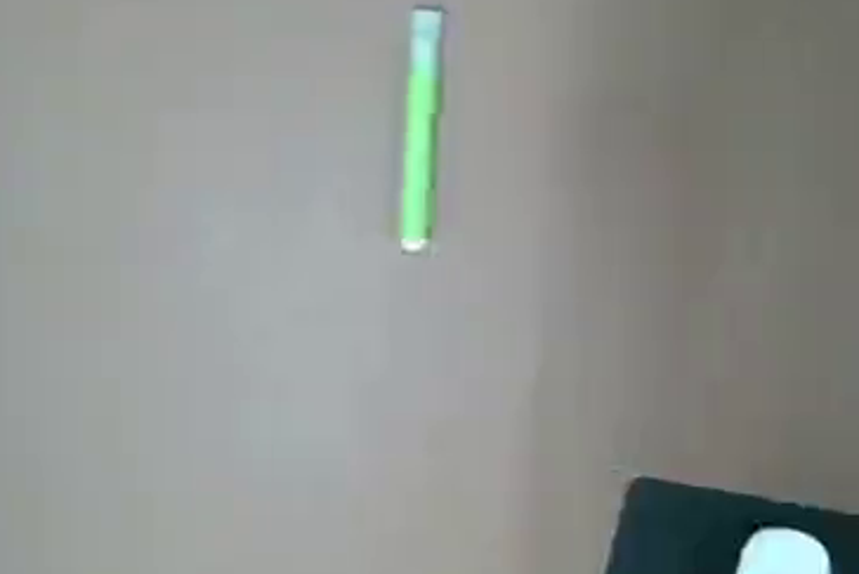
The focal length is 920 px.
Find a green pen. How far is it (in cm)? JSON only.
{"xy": [428, 29], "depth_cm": 50.4}
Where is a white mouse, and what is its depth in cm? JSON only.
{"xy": [784, 572], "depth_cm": 57.8}
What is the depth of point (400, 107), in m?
0.52
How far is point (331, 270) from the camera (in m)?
0.54
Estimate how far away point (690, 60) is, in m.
0.51
